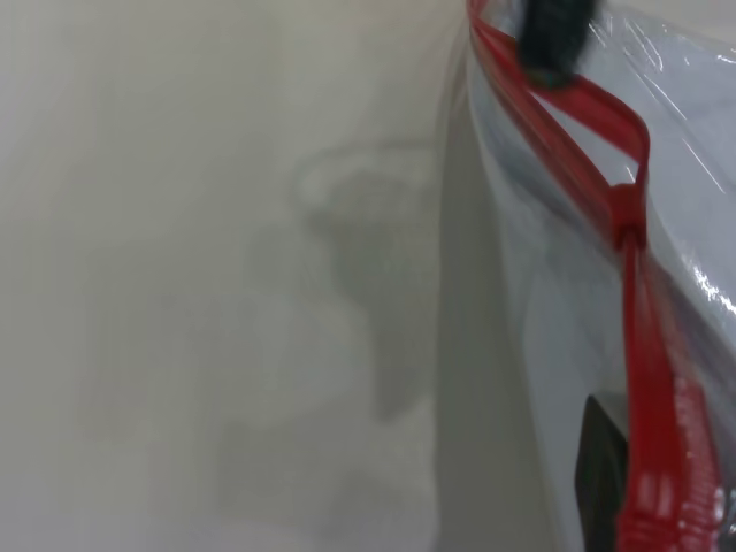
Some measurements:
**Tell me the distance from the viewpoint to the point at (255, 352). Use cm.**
25

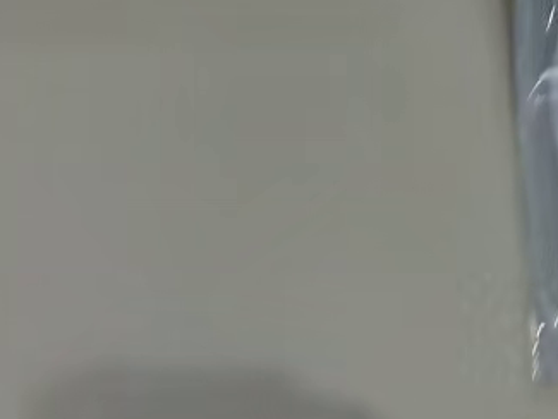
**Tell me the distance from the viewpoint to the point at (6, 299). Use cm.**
42

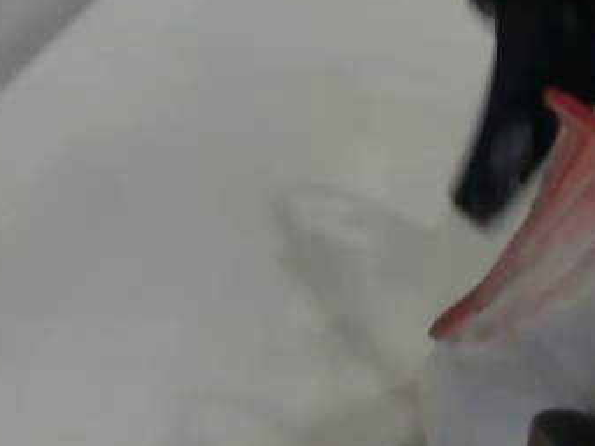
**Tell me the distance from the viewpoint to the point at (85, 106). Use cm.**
50

